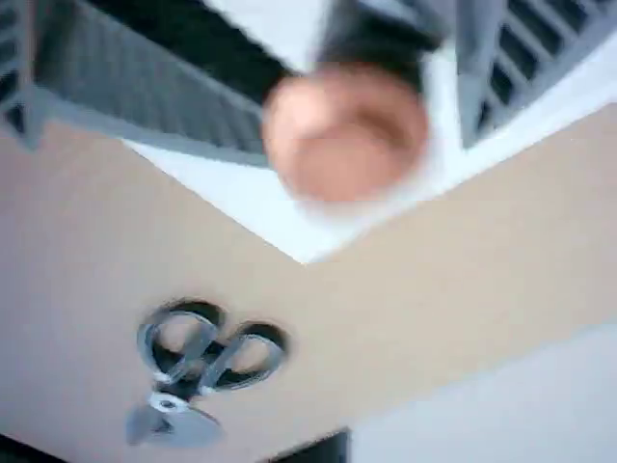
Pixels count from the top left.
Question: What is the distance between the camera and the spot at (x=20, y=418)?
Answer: 10.8 inches

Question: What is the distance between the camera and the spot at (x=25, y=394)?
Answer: 10.9 inches

